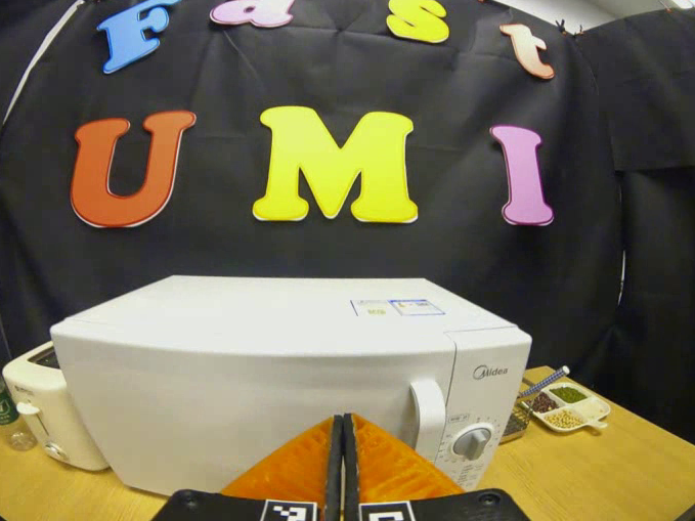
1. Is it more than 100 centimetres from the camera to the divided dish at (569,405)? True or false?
false
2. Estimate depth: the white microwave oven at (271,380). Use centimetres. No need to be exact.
I'd estimate 20 centimetres.
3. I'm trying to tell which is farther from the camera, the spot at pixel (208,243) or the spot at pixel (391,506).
That's the spot at pixel (208,243).
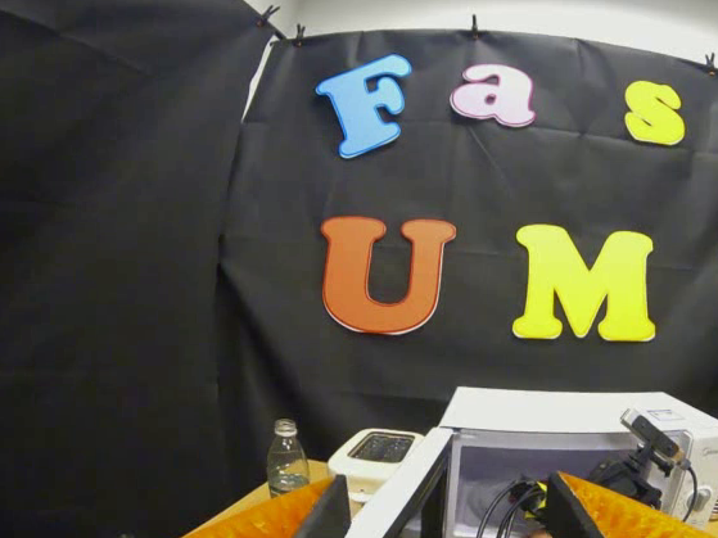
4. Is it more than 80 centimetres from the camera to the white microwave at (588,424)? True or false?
false
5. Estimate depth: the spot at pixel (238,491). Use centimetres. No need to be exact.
I'd estimate 89 centimetres.
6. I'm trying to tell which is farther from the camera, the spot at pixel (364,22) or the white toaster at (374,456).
That's the spot at pixel (364,22).
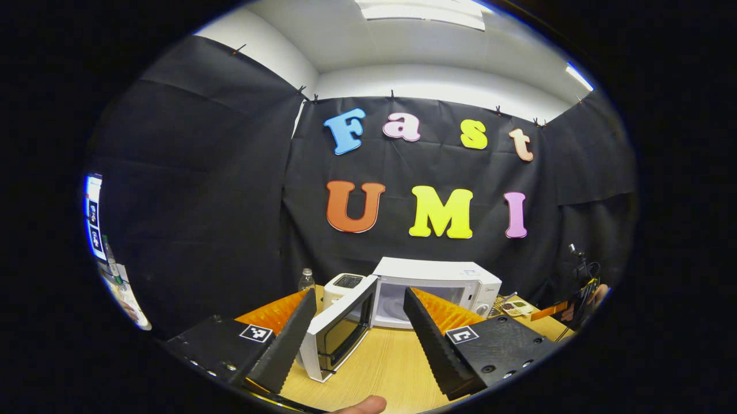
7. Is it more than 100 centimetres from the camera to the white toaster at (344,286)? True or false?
false
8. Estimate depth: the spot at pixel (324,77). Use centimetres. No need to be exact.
I'd estimate 133 centimetres.
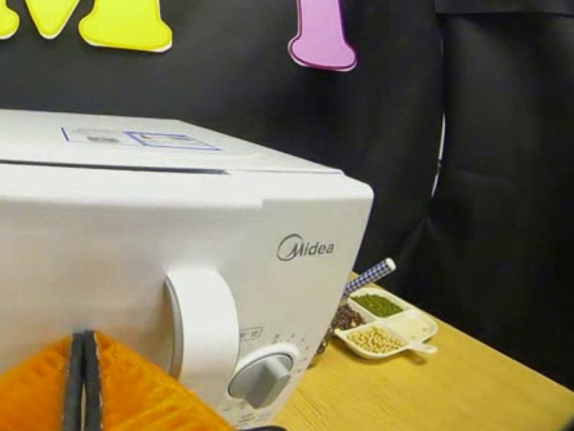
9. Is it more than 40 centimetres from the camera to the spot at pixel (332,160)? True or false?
true
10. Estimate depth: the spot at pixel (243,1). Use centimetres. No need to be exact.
I'd estimate 58 centimetres.
